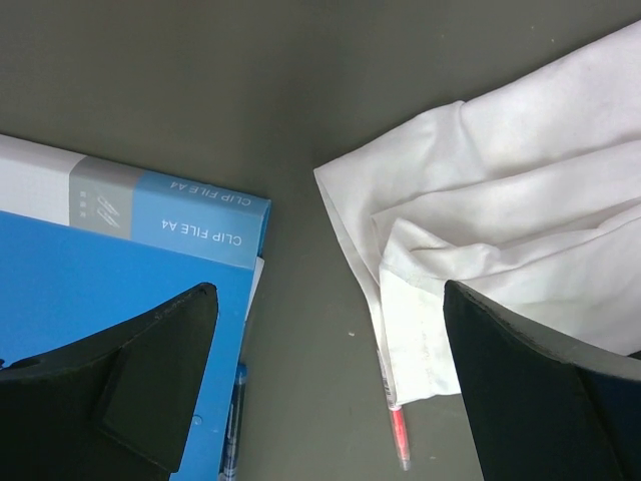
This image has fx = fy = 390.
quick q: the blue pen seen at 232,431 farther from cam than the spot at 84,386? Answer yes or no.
Yes
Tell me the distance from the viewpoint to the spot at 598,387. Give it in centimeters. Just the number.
6.2
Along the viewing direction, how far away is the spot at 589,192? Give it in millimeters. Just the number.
243
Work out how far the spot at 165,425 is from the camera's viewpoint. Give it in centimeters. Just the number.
10.4
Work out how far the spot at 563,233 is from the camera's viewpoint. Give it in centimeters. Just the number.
24.0
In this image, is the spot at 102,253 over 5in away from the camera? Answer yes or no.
Yes
